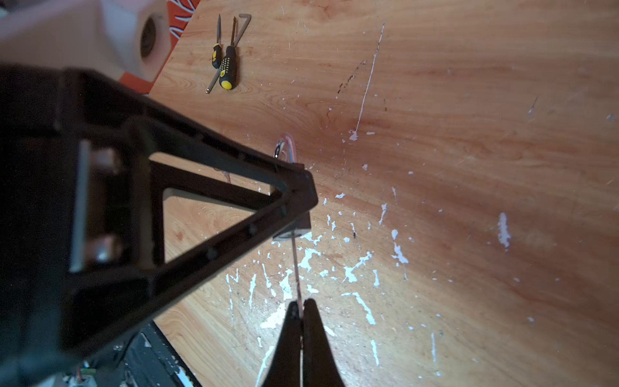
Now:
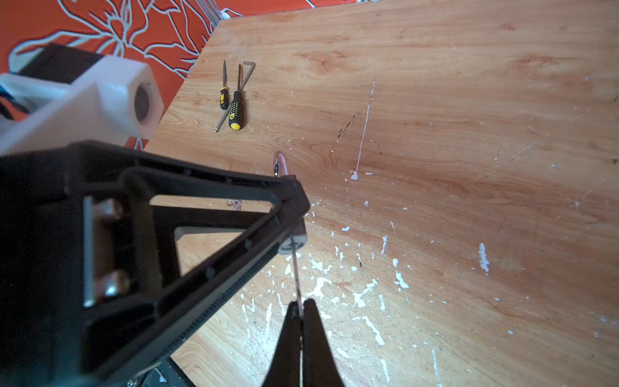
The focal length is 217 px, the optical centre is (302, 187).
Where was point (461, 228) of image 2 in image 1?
[478, 196]
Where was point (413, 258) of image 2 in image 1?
[416, 230]
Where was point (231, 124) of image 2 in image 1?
[222, 82]
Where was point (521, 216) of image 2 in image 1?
[558, 181]
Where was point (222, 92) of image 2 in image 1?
[215, 48]
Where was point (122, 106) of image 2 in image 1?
moved
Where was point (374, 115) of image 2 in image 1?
[381, 66]
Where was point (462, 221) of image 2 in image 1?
[479, 187]
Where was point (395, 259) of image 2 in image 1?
[394, 230]
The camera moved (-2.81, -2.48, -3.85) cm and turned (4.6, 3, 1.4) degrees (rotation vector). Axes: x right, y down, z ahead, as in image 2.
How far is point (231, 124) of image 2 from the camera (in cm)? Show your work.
Match in image 1: (222, 82)
Lens distortion: small, but non-square pixels can throw off triangulation
Estimated depth: about 44.3 cm
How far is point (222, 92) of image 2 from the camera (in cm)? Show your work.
Match in image 1: (215, 48)
Lens distortion: small, but non-square pixels can throw off triangulation
Estimated depth: about 51.3 cm
